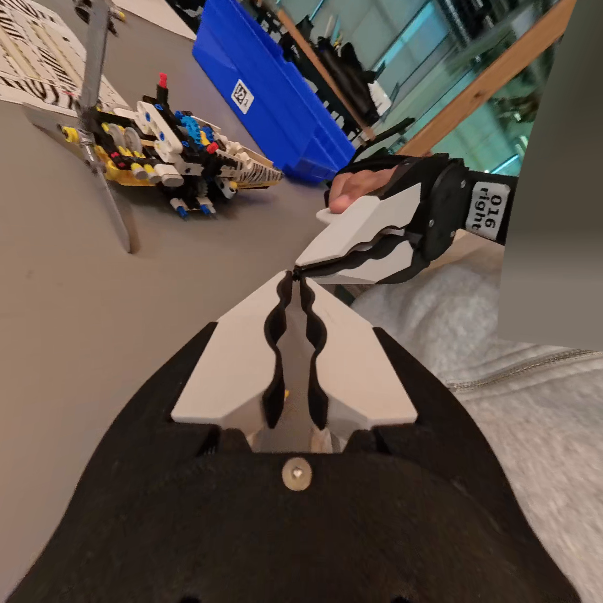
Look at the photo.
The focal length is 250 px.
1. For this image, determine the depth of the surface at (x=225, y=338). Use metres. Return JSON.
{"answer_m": 0.09}
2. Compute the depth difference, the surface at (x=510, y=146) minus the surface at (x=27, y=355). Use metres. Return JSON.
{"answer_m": 4.77}
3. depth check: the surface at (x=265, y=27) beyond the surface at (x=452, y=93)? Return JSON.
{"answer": false}
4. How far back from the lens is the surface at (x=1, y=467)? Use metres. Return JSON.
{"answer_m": 0.09}
